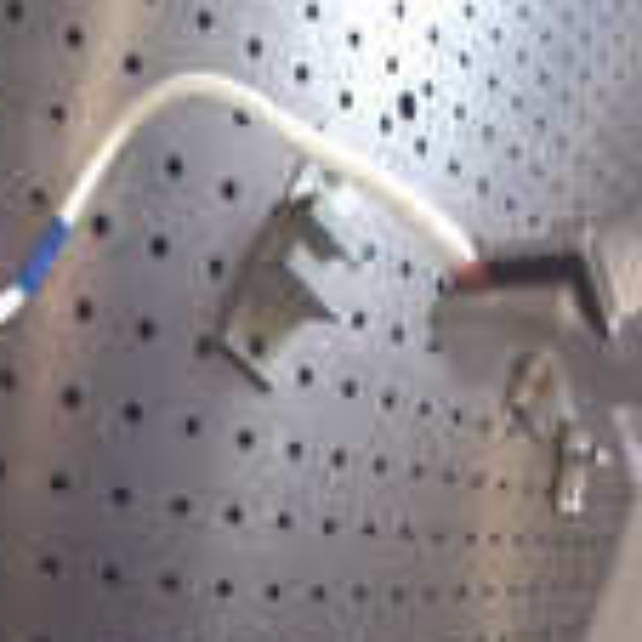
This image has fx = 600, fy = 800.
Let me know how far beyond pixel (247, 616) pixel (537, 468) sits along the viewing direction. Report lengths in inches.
Depth difference is 4 inches.
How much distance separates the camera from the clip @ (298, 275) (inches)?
Its depth is about 9 inches.
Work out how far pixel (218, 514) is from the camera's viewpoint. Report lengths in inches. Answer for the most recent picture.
Depth: 10 inches.
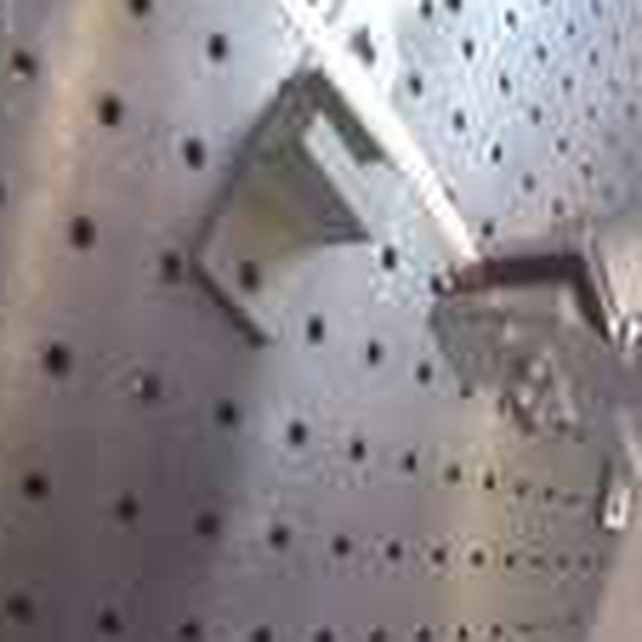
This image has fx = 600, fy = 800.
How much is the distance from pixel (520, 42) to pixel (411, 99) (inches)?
About 3 inches, straight-line.
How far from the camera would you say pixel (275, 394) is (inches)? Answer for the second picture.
Estimated at 7 inches.
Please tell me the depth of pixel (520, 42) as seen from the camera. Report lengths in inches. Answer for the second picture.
10 inches or so.
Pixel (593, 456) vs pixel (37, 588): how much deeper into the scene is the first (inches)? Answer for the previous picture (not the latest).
About 7 inches.
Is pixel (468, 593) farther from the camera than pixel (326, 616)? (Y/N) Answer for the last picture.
Y
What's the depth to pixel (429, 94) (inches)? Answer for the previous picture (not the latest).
I'd estimate 12 inches.
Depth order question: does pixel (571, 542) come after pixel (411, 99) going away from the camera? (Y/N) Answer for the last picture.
Y
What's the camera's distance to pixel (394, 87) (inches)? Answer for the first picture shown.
12 inches.
